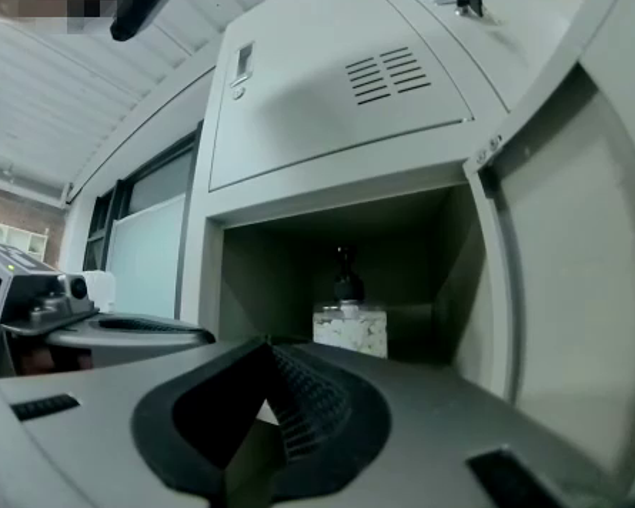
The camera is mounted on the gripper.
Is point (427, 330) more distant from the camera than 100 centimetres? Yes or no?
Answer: No.
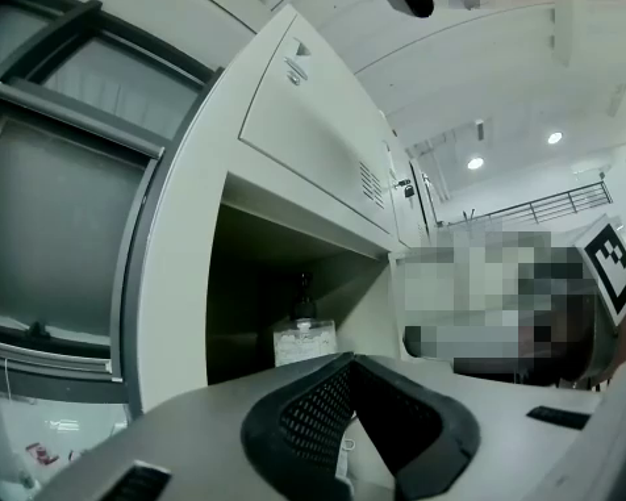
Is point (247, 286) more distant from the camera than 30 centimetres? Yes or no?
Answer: Yes.
